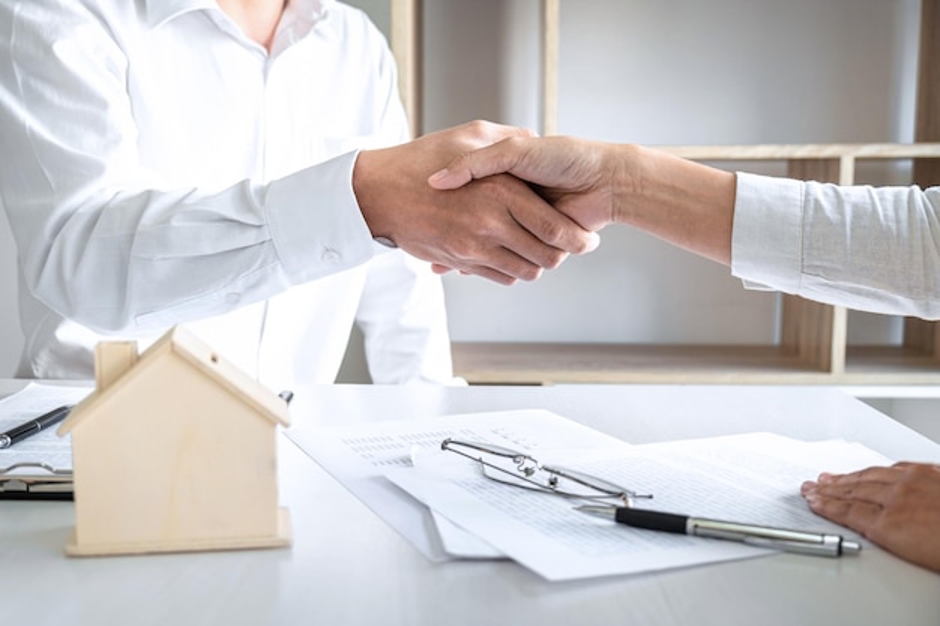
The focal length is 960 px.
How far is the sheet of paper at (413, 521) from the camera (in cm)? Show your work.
Endpoints: (321, 468), (623, 442)
Actual span ≈ 28.4 cm
Apparent span = √((623 − 321)² + (468 − 442)²) = 303 px
Depth = focal length × actual span / apparent span = 960 × 28.4 / 303 = 90.0 cm
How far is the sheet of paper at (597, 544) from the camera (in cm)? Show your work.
Endpoints: (394, 485), (882, 456)
Actual span ≈ 36.9 cm
Apparent span = √((882 − 394)² + (485 − 456)²) = 489 px
Depth = focal length × actual span / apparent span = 960 × 36.9 / 489 = 72.4 cm
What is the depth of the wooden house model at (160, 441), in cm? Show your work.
Endpoints: (61, 425), (289, 424)
Actual span ≈ 14.9 cm
Apparent span = √((289 − 61)² + (425 − 424)²) = 228 px
Depth = focal length × actual span / apparent span = 960 × 14.9 / 228 = 62.7 cm
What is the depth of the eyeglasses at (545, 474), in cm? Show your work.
Endpoints: (439, 445), (627, 505)
Actual span ≈ 15.7 cm
Apparent span = √((627 − 439)² + (505 − 445)²) = 197 px
Depth = focal length × actual span / apparent span = 960 × 15.7 / 197 = 76.5 cm
